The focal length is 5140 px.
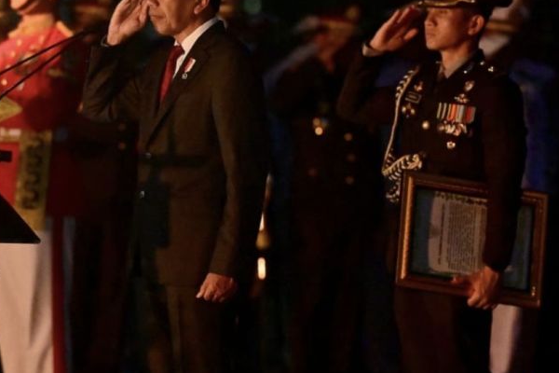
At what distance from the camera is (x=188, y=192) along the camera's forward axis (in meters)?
17.5

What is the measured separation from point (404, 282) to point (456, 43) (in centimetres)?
94

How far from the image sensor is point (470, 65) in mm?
19651

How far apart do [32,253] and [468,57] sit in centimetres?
404

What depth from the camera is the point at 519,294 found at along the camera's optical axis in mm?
19909

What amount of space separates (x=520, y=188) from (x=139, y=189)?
2.20 metres

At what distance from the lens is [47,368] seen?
23237 millimetres

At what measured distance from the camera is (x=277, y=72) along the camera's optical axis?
99.2 ft

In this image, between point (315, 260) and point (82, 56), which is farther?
point (315, 260)

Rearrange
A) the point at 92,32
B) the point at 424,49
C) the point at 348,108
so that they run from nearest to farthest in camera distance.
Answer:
the point at 92,32 → the point at 348,108 → the point at 424,49

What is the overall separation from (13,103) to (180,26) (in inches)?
219

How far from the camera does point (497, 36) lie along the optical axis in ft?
94.5

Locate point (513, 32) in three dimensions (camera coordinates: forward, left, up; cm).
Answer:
(2882, -131, 86)

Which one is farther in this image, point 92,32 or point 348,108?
point 348,108

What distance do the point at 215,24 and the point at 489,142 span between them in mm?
2086

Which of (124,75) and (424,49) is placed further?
(424,49)

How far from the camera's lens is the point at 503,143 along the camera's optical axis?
1926cm

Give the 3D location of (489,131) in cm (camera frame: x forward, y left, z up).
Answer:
(1932, -79, 21)

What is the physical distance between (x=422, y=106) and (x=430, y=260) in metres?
0.61

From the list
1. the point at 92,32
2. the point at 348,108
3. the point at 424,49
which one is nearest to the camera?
the point at 92,32

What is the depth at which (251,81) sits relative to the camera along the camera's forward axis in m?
17.4

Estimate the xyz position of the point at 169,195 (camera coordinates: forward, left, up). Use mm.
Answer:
(17545, 377, -30)

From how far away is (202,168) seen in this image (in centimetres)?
1744
